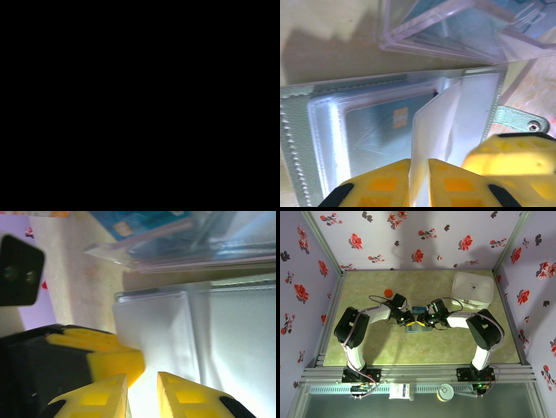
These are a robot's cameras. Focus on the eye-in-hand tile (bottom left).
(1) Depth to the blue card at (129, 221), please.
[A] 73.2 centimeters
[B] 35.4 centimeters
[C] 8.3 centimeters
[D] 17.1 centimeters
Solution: C
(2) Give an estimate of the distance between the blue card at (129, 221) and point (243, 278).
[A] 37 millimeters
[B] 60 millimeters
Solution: B
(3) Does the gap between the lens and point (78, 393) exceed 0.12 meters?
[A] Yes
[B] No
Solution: B
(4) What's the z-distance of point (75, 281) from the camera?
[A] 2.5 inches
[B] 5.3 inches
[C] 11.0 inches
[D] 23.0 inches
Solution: C
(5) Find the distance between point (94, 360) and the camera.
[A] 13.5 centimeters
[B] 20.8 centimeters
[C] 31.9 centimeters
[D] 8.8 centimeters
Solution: D
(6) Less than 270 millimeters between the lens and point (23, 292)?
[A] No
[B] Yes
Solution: B
